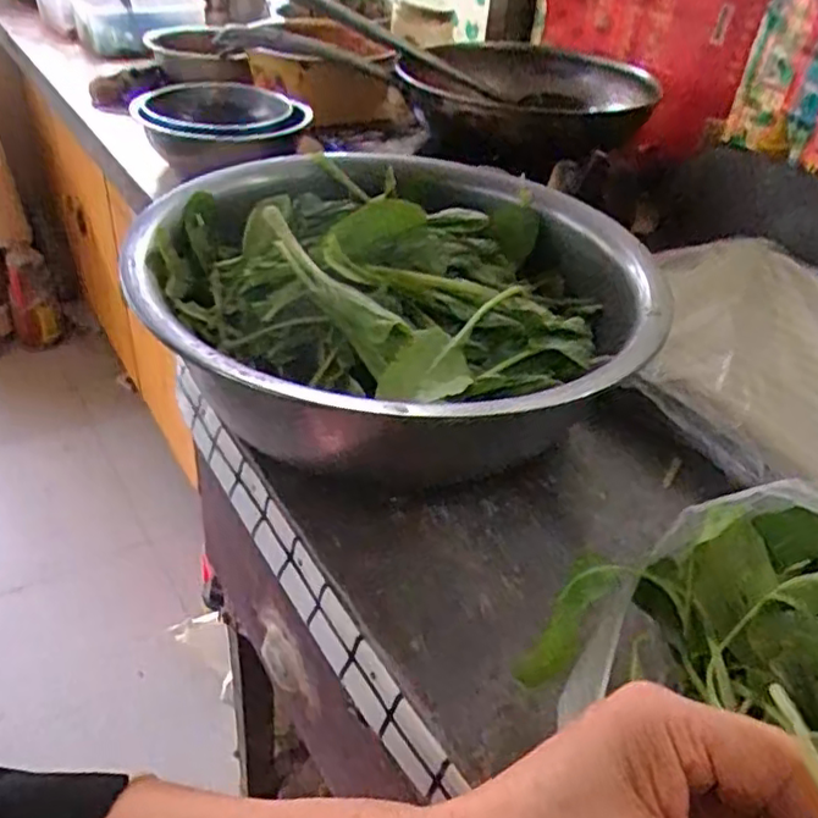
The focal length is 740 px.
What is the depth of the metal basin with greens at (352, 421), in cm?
55.5
